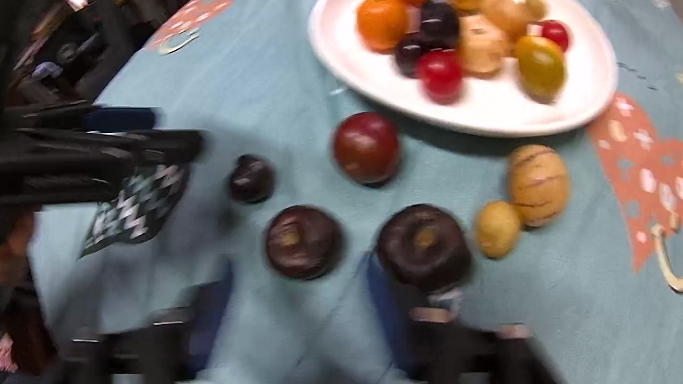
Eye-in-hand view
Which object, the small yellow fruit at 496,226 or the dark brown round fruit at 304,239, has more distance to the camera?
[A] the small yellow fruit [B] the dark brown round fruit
B
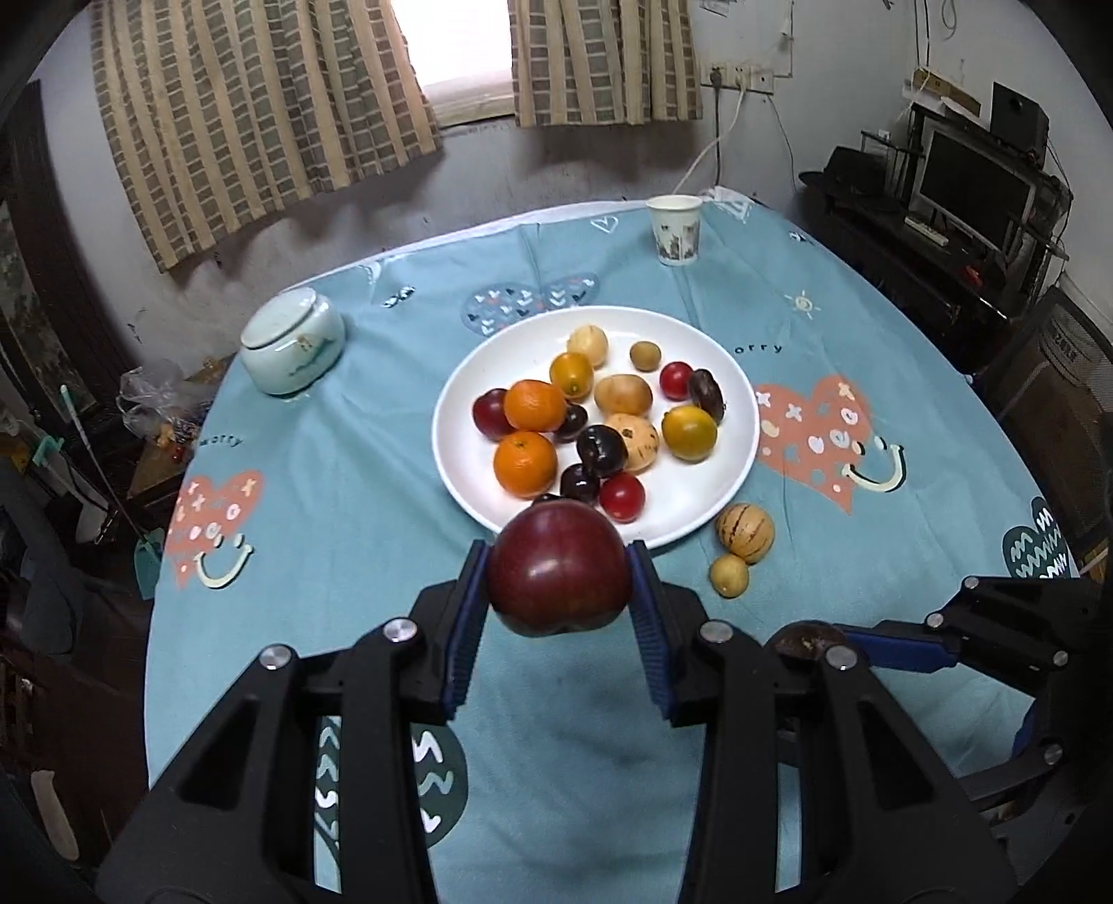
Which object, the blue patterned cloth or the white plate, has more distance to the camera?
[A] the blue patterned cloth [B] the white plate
B
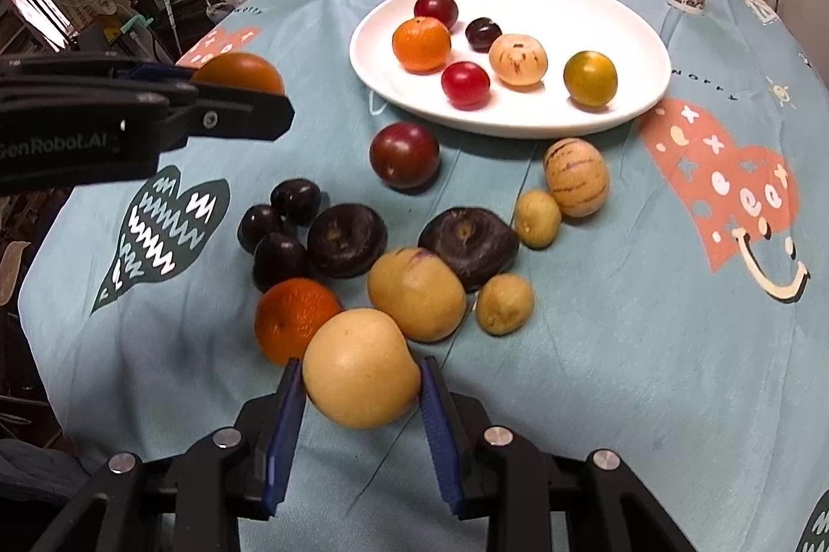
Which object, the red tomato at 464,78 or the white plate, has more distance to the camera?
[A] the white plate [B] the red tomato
A
